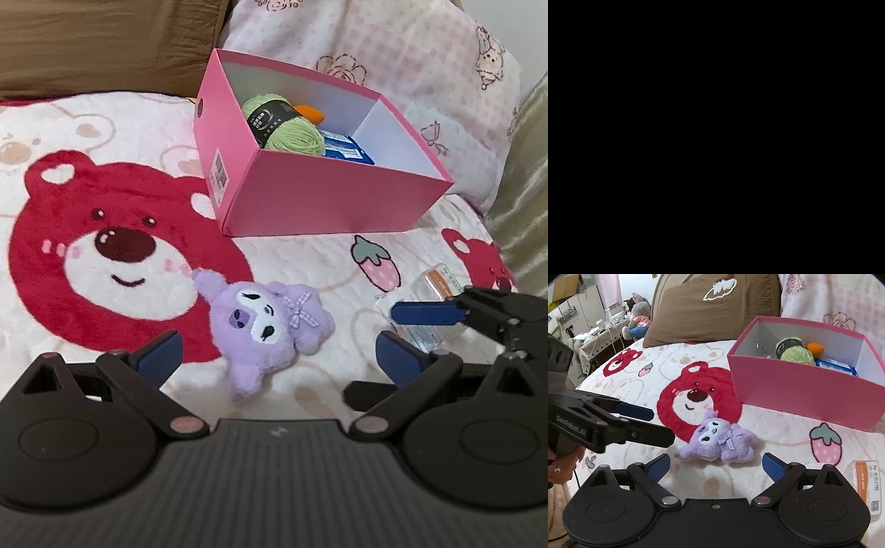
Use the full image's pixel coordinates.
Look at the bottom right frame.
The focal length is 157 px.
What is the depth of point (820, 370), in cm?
16.5
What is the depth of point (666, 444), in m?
0.130
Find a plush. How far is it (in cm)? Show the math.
Position in the image: (718, 443)
Edge pixels: (693, 433), (746, 461)
Span in pixels = sqrt((746 - 693)^2 + (461 - 433)^2) = 60 px
True span ≈ 9.2 cm
Depth = focal length * true span / span in pixels = 157 * 9.2 / 60 = 24.1 cm
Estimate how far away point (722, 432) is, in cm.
22.9
